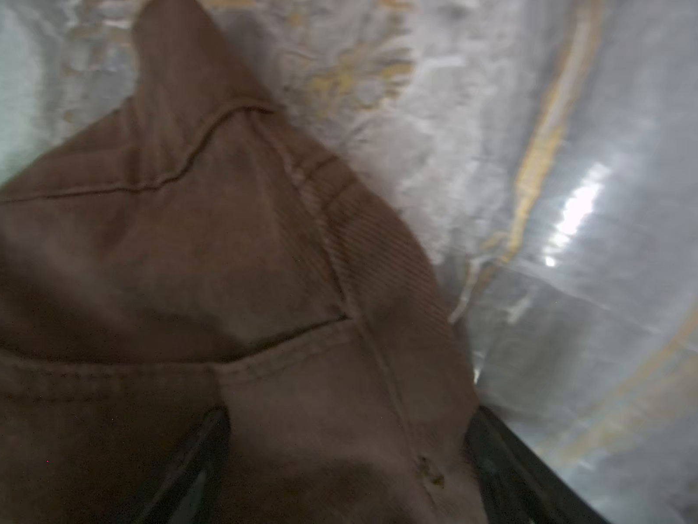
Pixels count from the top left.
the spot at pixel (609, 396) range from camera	0.080 meters.
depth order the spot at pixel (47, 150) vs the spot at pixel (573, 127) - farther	The spot at pixel (47, 150).
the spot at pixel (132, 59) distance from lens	0.092 meters.
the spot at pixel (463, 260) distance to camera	0.080 meters.
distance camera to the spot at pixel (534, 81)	0.063 meters.
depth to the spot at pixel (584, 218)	0.068 meters.
